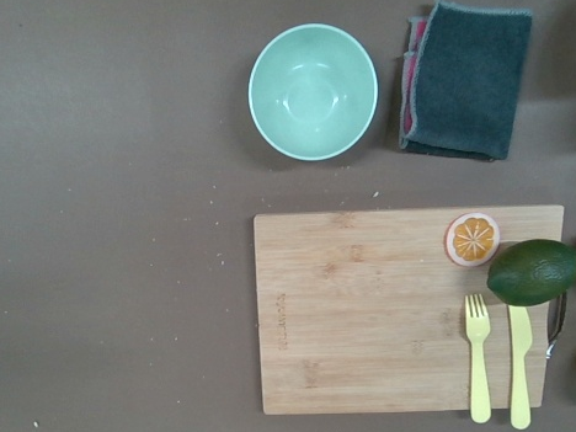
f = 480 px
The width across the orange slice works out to 2 inches.
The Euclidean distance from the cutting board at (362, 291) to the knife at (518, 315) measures 7 inches.
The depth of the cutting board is 21 inches.
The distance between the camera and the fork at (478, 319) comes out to 20 inches.
